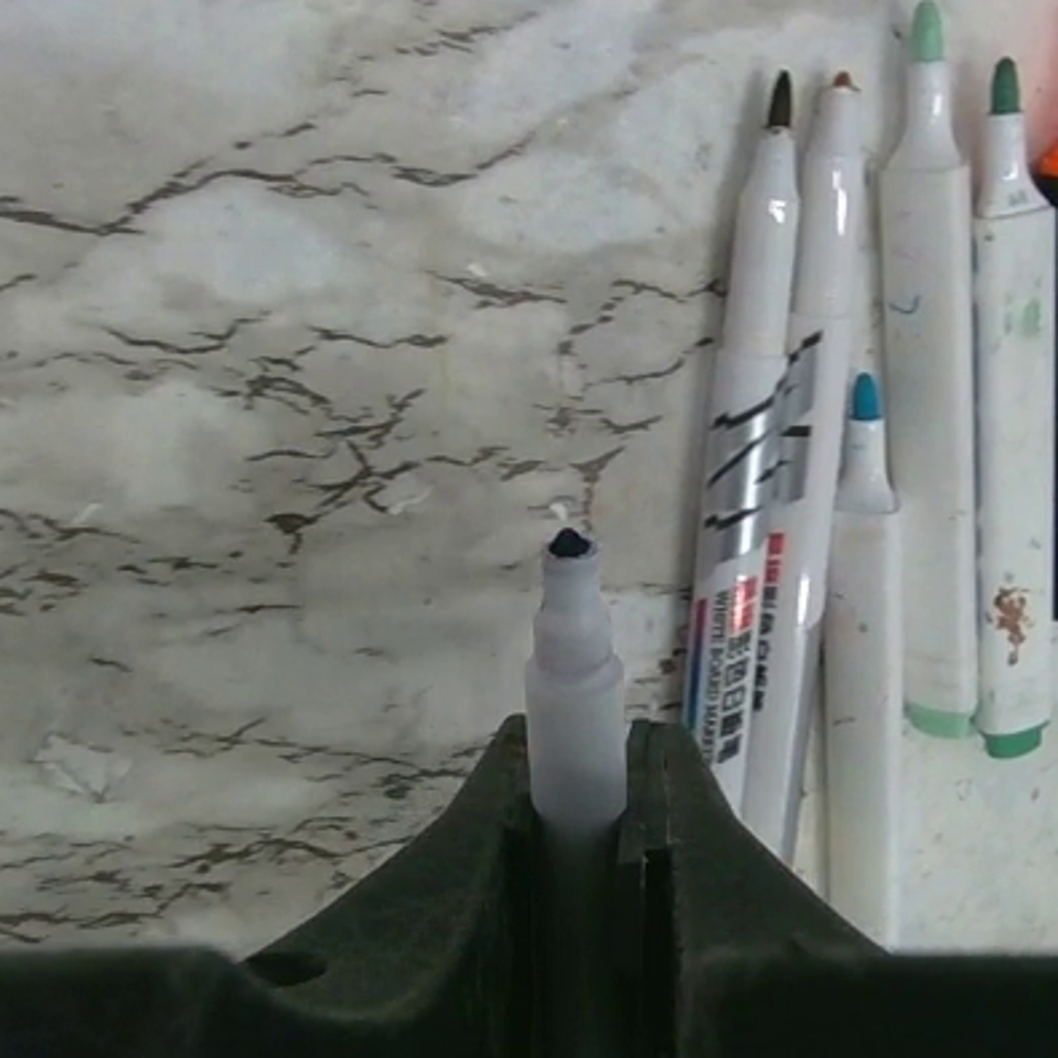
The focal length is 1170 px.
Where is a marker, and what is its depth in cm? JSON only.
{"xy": [1011, 210], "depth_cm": 16.3}
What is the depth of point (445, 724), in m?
0.17
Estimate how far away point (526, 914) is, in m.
0.08
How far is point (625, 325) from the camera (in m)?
0.16
